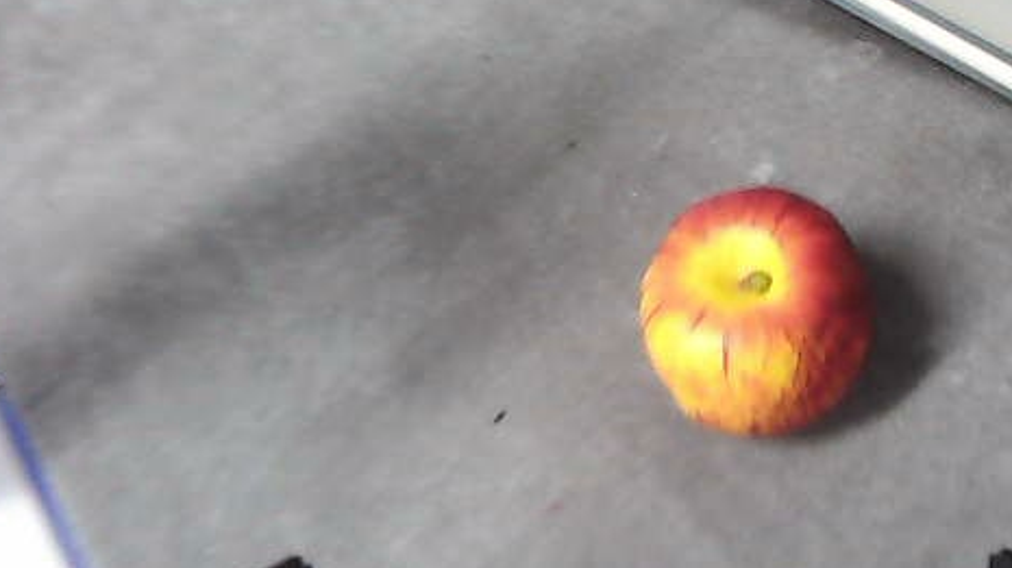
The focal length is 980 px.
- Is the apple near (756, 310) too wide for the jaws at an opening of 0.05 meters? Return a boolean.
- true
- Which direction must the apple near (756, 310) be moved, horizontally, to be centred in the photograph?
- left
